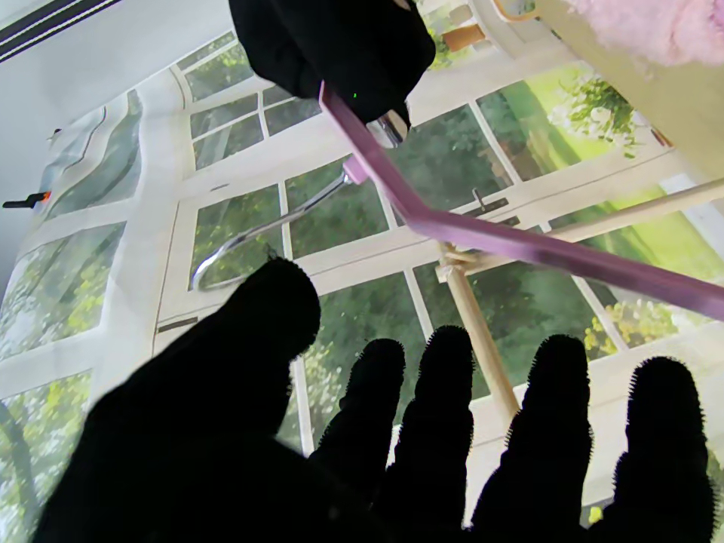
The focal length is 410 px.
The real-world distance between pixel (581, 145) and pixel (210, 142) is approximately 73 cm.
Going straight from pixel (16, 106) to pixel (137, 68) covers 30 cm.
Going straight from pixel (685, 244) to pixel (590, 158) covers 19 cm.
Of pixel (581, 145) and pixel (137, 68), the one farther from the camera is pixel (137, 68).
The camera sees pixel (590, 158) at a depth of 64 cm.
